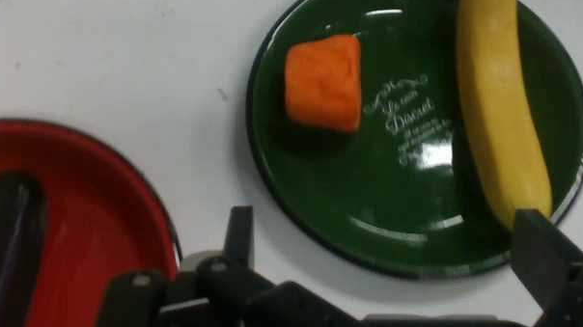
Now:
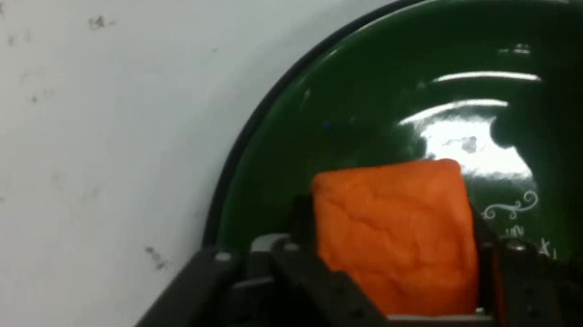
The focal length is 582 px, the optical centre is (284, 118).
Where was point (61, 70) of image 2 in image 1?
[177, 1]
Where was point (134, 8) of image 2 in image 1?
out of view
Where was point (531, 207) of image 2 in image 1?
[422, 82]
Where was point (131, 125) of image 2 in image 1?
[213, 30]
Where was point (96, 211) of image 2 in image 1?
[192, 70]
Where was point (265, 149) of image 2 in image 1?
[284, 37]
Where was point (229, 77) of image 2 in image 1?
[267, 10]
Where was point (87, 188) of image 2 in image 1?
[188, 59]
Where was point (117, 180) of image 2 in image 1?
[204, 56]
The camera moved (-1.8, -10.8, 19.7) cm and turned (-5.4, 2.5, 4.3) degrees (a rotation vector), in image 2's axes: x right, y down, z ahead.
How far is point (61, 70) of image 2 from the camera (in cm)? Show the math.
In image 1: (177, 1)
Lens distortion: small
With the camera's turn undone = (177, 1) rotated by (5.4, -2.5, -4.3) degrees = (137, -49)
Disparity in y = -49 - 70 = -119 px
Pixels from centre = -49 - 118 = -167 px
Depth = (focal length * move down - pixels from centre * move ahead) / disparity = (582 * (-10.8) - (-167) * 19.7) / (-119) = (-6285.6 - (-3289.9)) / (-119) = -2995.7 / (-119) = 25.2 cm
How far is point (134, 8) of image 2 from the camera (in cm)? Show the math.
In image 1: out of view, so can't triangulate
Depth by eye ~ 26.0 cm
